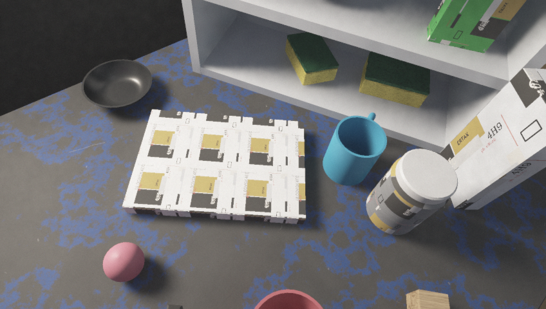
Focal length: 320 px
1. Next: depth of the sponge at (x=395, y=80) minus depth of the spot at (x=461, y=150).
Behind the spot at (x=461, y=150), at a greater camera distance, sits the sponge at (x=395, y=80), by 6.9 cm.
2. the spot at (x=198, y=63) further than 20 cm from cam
Yes
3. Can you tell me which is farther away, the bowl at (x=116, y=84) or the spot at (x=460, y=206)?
Out of the bowl at (x=116, y=84) and the spot at (x=460, y=206), the one further from the camera is the bowl at (x=116, y=84).
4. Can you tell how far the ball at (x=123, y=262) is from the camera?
The depth of the ball at (x=123, y=262) is 34.6 cm.
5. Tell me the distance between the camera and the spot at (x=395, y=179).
From the lens, the spot at (x=395, y=179) is about 36.9 cm away.
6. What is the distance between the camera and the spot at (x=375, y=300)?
The spot at (x=375, y=300) lies at roughly 38.7 cm from the camera.
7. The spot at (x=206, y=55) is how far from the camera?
In camera coordinates, the spot at (x=206, y=55) has a depth of 55.7 cm.
